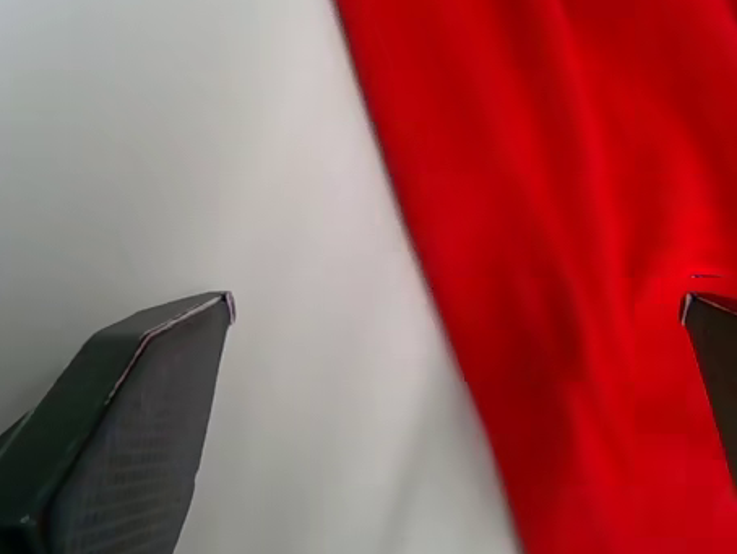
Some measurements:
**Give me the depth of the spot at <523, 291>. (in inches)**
4.9

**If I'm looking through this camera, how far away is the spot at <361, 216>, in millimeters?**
123

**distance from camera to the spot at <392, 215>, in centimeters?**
12.6

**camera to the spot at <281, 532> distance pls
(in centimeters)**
10.1

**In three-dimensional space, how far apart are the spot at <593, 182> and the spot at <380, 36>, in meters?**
0.057

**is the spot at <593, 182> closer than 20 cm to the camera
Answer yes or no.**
Yes

